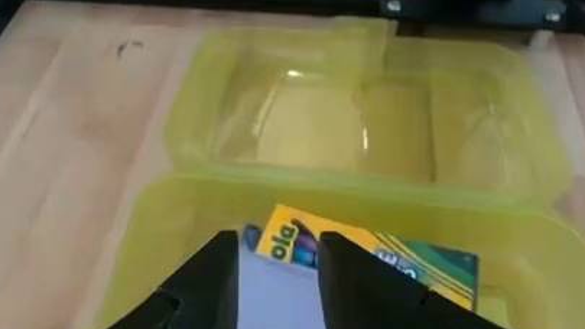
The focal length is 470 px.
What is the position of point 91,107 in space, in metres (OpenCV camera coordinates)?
(-0.138, -0.039, 0.309)

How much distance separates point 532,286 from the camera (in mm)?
242

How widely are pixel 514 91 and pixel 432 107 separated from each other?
5.5cm

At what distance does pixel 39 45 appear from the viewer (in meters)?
0.344

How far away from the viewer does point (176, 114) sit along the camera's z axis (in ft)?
0.941

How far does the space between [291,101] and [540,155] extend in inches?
6.04

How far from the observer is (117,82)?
1.060ft

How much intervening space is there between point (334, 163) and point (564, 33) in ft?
0.688

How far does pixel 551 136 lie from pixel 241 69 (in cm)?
20.0

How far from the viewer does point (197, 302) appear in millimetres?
69

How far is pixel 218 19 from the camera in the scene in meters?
0.363

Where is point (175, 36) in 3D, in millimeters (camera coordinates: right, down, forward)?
(-90, -98, 351)

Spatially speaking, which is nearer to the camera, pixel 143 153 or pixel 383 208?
pixel 383 208

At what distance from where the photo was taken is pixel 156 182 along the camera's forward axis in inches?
9.25

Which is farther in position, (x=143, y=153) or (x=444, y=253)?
(x=143, y=153)

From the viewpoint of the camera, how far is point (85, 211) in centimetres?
26.3

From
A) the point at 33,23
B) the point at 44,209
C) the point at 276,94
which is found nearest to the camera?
the point at 44,209
